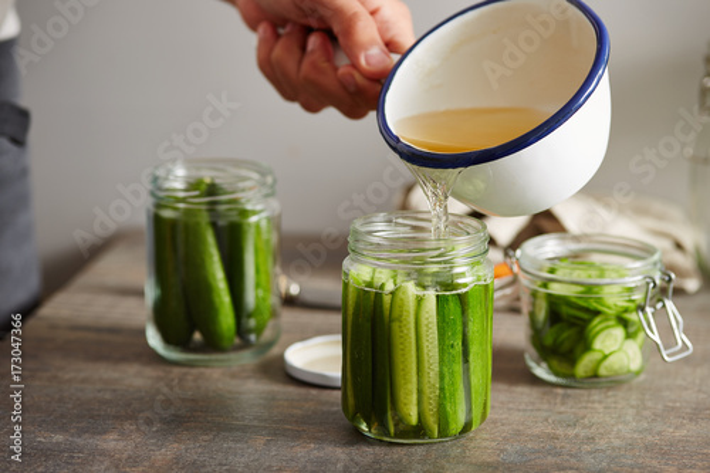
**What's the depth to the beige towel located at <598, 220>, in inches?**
42.5in.

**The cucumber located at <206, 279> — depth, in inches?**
Approximately 34.5in.

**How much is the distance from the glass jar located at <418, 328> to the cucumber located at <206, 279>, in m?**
Straight line: 0.180m.

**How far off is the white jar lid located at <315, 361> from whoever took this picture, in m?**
0.898m or so.

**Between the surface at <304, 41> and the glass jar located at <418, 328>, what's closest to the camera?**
The closer one is the glass jar located at <418, 328>.

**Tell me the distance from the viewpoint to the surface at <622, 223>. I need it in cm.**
Maybe 109.7cm.

